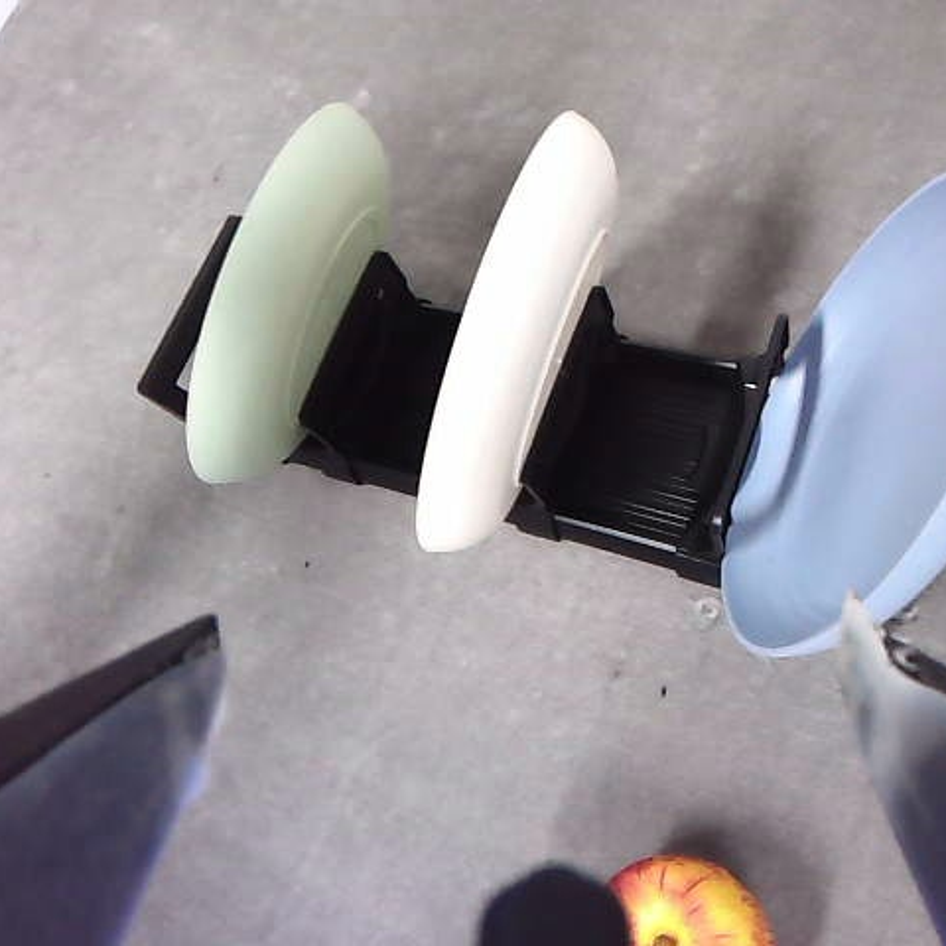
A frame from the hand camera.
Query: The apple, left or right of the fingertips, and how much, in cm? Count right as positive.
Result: 5
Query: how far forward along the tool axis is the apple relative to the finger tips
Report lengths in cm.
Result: 14
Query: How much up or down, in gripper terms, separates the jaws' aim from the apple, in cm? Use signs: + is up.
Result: -20
